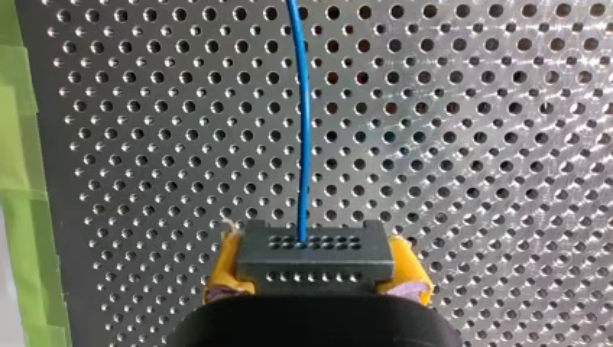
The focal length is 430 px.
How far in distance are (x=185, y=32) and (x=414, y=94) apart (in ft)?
0.516

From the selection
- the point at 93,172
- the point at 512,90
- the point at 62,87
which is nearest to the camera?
the point at 512,90

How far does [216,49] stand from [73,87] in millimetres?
107

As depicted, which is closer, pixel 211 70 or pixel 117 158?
pixel 211 70

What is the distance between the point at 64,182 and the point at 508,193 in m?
0.329

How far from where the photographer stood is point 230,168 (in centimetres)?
31.9

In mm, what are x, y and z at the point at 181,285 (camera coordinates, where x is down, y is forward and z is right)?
(82, 358, -104)

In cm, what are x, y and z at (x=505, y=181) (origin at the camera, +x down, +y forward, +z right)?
(-0.3, 30.5, 13.8)

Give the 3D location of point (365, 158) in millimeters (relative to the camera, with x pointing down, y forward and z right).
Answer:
(-19, 308, 40)

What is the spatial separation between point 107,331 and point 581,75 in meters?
0.414

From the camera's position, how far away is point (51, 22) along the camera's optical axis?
0.295 meters

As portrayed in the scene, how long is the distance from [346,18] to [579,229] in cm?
22.1

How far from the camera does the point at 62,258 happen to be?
14.11 inches

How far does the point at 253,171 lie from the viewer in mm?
318

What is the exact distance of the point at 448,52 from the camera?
280mm

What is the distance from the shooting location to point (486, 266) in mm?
328

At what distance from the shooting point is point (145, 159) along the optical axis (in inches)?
12.88

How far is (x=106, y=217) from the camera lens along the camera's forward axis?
342 millimetres

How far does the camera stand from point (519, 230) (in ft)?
1.039

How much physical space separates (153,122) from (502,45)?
240mm

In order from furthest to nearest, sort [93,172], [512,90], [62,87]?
[93,172]
[62,87]
[512,90]

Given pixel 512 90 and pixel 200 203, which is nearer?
pixel 512 90
